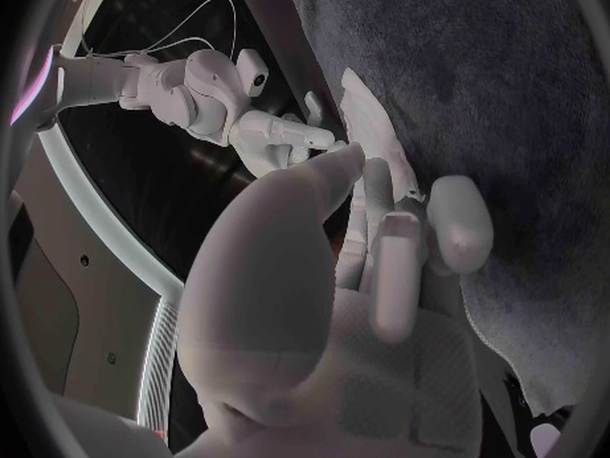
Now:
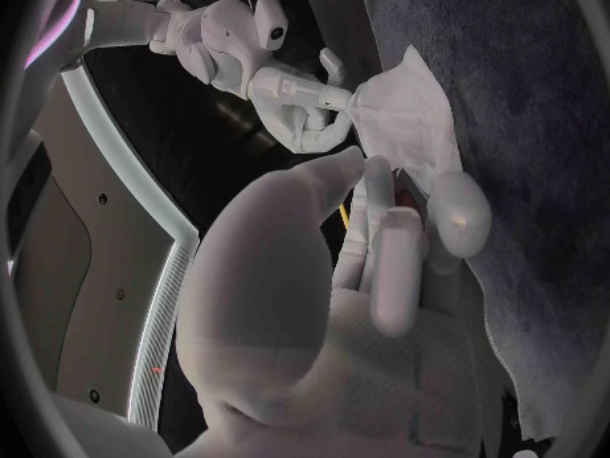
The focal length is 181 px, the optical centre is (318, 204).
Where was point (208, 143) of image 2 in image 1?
[185, 192]
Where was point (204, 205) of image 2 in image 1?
[186, 255]
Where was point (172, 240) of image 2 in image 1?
[158, 296]
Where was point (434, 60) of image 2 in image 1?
[369, 76]
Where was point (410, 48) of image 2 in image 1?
[348, 71]
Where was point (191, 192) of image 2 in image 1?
[172, 244]
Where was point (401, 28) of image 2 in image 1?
[338, 53]
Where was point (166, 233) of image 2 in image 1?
[151, 290]
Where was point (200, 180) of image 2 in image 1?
[180, 231]
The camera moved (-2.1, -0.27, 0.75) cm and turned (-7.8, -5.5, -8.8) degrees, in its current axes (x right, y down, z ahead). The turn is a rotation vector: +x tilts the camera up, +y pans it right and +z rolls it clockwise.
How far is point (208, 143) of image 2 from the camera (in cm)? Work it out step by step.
Same point in image 1: (185, 192)
Lens distortion: too large to triangulate
Estimated depth ~ 98.5 cm
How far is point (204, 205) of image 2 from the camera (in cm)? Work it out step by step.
Same point in image 1: (186, 255)
Lens distortion: too large to triangulate
Estimated depth ~ 130.3 cm
